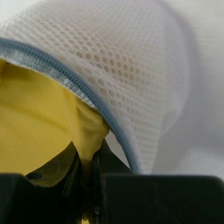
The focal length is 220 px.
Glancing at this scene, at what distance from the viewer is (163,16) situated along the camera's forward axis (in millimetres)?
176

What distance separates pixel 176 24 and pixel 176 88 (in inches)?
2.03

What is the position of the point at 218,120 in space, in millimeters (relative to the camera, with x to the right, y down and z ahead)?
(83, 6, 176)

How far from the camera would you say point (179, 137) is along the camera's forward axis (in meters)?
0.19

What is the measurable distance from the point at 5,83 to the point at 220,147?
183 mm

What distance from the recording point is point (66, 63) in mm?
96

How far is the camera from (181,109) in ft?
0.61

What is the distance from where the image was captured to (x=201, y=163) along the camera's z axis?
187 millimetres

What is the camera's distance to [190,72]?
0.589 ft

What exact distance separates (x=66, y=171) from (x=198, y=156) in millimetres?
142

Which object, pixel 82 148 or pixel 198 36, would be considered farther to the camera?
pixel 198 36

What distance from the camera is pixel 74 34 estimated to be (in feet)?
0.35

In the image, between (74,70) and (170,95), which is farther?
(170,95)

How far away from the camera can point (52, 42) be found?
0.10 meters

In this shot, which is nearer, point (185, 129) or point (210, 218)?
point (210, 218)

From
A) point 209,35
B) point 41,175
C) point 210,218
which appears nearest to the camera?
point 210,218

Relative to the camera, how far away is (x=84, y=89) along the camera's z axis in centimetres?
9.8

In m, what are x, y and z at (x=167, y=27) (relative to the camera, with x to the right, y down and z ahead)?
(0.043, -0.067, 0.174)

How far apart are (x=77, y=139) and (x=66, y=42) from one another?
4.6 centimetres

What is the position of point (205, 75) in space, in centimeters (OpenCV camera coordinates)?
(7.3, -2.8, 17.5)

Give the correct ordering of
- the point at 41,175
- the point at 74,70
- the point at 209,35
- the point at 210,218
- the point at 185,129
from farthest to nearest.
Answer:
the point at 185,129 → the point at 209,35 → the point at 74,70 → the point at 41,175 → the point at 210,218

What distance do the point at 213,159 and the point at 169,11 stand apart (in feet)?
0.41
